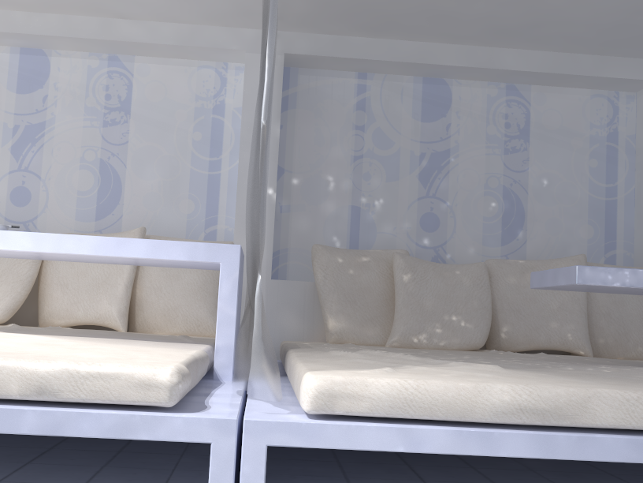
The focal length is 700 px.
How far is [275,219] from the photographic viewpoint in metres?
3.77

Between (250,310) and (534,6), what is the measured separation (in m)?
2.27

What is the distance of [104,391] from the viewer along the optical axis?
1.48 m

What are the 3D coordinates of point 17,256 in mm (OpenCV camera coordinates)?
(-1103, 53, 2505)

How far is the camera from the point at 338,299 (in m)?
3.43

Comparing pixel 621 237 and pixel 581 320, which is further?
pixel 621 237

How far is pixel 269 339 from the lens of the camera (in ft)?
5.25

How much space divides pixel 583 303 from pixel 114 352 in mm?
2463

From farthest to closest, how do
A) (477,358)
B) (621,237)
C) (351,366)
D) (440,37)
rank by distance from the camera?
(621,237), (440,37), (477,358), (351,366)

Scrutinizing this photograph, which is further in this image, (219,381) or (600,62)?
(600,62)

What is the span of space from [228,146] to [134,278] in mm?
927

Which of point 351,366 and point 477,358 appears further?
point 477,358

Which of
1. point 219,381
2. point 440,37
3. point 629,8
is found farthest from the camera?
point 440,37

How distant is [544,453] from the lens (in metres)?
1.53

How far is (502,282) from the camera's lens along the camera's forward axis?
3.56 metres

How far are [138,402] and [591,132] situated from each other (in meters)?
3.28

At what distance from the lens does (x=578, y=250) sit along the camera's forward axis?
390cm

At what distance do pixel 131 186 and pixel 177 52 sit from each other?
754 millimetres

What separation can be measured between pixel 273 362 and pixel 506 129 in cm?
275

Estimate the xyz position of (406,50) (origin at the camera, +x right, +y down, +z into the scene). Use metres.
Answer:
(0.45, -1.00, 3.72)

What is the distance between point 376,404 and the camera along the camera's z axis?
1520mm

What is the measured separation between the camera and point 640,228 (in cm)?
388

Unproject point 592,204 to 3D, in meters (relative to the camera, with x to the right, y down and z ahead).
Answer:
(1.50, -0.20, 3.93)
